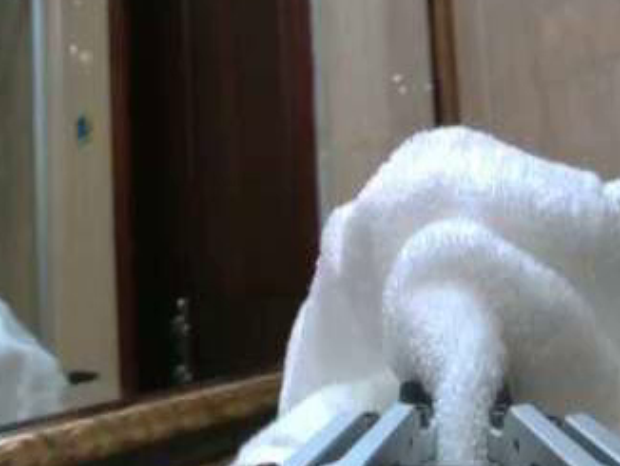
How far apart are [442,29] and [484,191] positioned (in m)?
0.621

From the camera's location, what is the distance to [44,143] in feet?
7.002

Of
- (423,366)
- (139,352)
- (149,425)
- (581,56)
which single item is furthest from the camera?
(139,352)

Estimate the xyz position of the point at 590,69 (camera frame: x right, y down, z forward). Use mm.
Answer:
(359, -158, 746)

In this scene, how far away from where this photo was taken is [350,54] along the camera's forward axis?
111.2 cm

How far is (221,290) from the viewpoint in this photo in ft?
5.224

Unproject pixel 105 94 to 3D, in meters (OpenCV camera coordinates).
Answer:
(-0.561, -0.296, 1.852)

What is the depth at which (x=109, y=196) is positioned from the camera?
1814 mm

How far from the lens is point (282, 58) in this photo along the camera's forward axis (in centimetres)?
136.1

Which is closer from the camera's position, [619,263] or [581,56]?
[619,263]

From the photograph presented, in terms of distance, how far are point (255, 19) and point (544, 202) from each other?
53.62 inches

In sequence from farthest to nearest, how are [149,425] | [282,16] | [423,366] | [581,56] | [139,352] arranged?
[139,352]
[282,16]
[581,56]
[149,425]
[423,366]

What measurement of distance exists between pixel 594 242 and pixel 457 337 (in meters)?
0.056

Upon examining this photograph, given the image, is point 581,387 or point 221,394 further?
point 221,394

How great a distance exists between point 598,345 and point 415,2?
0.870 meters

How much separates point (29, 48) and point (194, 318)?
1.018 meters

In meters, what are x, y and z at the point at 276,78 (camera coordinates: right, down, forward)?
(-0.070, -0.261, 1.415)

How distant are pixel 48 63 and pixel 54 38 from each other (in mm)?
67

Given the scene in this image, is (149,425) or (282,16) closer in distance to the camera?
(149,425)

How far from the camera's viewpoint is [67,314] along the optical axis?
6.557 feet

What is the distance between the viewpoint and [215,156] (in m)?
1.620

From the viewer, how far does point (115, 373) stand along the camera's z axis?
1.764m

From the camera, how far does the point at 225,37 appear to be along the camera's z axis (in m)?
1.589
